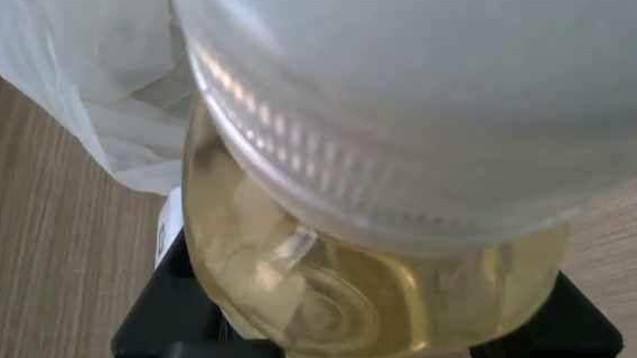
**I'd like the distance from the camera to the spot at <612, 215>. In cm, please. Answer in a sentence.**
The spot at <612, 215> sits about 28.2 cm away.

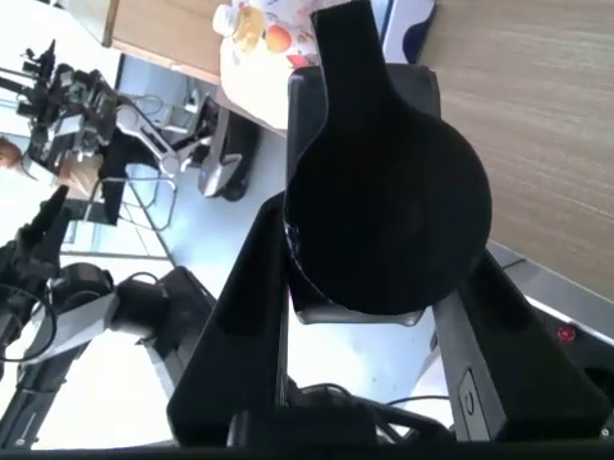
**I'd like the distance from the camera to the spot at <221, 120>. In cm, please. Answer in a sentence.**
The spot at <221, 120> sits about 211.7 cm away.

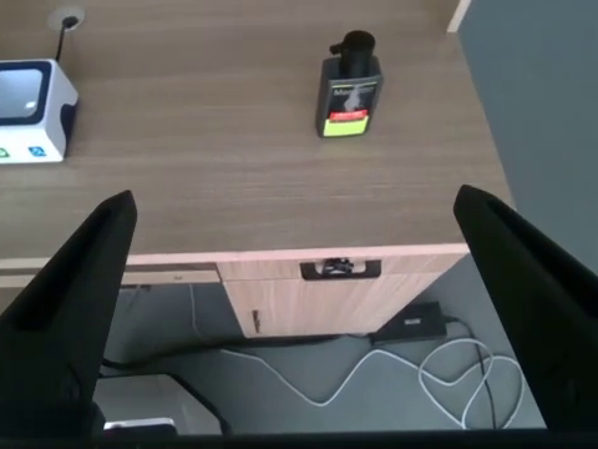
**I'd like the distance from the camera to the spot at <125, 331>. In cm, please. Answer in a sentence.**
The spot at <125, 331> sits about 102.9 cm away.

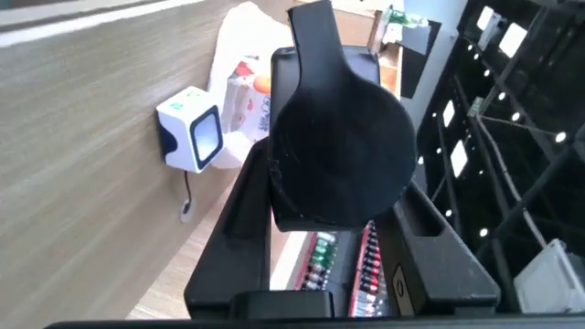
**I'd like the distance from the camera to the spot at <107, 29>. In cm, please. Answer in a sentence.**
The spot at <107, 29> sits about 29.3 cm away.

